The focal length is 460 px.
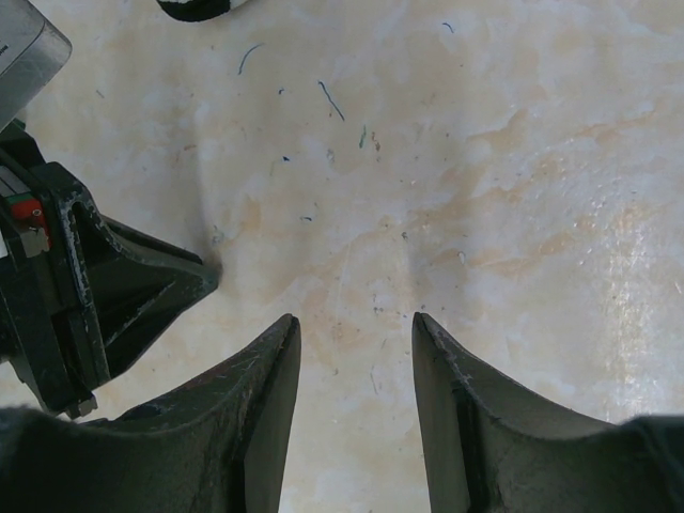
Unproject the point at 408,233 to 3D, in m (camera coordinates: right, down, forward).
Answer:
(0.034, -0.011, 0.231)

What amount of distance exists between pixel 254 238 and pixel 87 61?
156mm

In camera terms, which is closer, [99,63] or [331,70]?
[331,70]

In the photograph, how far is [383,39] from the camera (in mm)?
225

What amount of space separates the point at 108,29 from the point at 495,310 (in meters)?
0.275

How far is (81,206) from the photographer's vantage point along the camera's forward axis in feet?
0.531

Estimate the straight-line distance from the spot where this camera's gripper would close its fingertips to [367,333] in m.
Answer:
0.098

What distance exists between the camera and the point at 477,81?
0.211m

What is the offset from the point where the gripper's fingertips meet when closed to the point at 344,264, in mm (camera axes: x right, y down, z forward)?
(-3, -17, 96)

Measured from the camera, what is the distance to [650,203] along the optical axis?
0.627 feet

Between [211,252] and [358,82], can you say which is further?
[211,252]

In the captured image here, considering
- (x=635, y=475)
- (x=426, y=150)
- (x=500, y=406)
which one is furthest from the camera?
(x=426, y=150)

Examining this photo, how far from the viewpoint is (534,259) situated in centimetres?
21.0

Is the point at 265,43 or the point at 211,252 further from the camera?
the point at 211,252

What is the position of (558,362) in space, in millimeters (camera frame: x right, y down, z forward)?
(102, 50, 212)

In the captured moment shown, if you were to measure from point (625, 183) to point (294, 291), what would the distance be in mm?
170

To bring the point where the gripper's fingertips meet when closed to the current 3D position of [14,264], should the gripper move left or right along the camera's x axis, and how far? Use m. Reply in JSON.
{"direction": "left", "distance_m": 0.105}

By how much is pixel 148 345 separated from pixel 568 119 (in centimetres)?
22.3

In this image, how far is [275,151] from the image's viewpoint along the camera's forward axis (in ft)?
0.826

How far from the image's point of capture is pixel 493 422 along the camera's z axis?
0.066m

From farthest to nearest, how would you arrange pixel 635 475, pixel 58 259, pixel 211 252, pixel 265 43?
pixel 211 252 → pixel 265 43 → pixel 58 259 → pixel 635 475

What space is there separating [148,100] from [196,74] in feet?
0.120

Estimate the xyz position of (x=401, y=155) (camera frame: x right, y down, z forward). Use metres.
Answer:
(0.030, -0.050, 0.228)

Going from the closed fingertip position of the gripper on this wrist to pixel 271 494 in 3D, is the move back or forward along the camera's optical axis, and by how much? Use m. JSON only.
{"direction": "back", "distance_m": 0.048}

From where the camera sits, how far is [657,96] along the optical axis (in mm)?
186

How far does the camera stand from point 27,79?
0.133 metres

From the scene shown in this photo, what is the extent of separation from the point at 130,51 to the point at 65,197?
0.163 m
